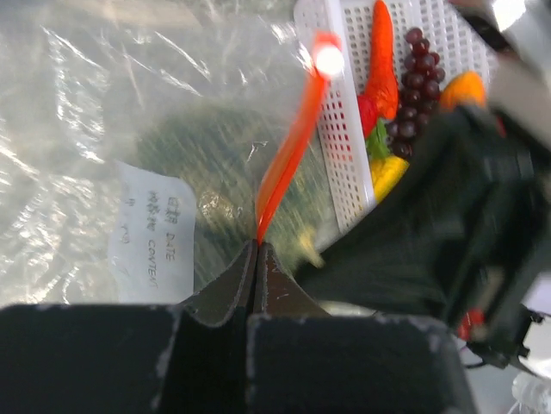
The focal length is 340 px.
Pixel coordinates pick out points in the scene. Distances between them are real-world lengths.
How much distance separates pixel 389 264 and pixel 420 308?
3.6 cm

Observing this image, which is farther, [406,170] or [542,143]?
[406,170]

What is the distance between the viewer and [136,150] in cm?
30.4

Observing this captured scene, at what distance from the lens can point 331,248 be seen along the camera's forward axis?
183 mm

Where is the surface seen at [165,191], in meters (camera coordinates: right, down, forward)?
(-0.104, -0.017, 0.322)

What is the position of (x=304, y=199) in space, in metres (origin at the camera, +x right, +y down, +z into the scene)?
(0.036, -0.011, 0.403)

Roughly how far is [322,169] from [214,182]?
13.8 cm

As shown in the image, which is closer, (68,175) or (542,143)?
(542,143)

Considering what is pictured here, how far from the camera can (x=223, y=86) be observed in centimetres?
33.7

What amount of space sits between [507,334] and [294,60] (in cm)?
43.2

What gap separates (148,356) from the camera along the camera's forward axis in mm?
31

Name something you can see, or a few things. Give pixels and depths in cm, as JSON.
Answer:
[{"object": "bag", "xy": [95, 112], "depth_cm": 28.4}]

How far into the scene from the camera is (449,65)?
1.435ft

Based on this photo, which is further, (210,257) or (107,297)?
(210,257)

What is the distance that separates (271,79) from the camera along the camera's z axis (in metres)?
0.362

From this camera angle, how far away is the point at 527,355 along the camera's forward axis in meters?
0.405

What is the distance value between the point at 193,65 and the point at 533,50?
0.277 m

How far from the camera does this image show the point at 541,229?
0.398 ft
